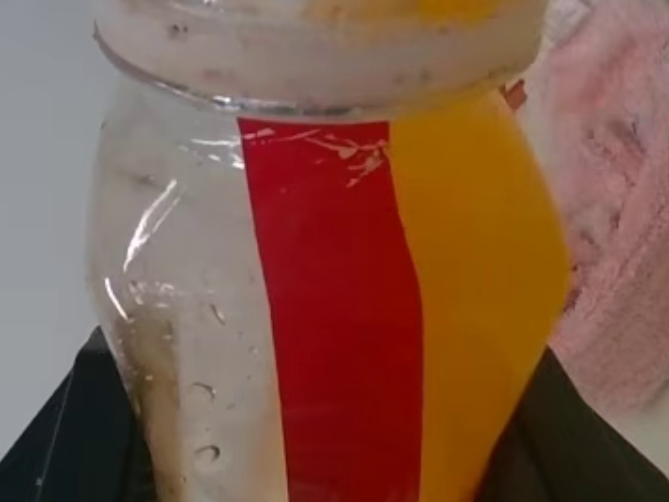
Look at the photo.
Q: Taking depth into account, what's the distance between the spot at (x=483, y=414) and the tilted bottle at (x=329, y=279)?
A: 19 millimetres
Q: From where this photo was taken, how far away is the tilted bottle at (x=329, y=279)?
A: 60 millimetres
Q: Tell me if the spot at (x=628, y=109) is farther away than the spot at (x=128, y=279).
A: yes
Q: Tell me the distance from the viewpoint to the spot at (x=637, y=478).
A: 68 millimetres
Q: If I'm looking through this camera, how far away is the spot at (x=181, y=384)?
A: 67 millimetres
Q: What is the depth value of the spot at (x=483, y=414)?
A: 67 millimetres
Q: For this image, determine the depth of the spot at (x=389, y=267).
A: 60 millimetres
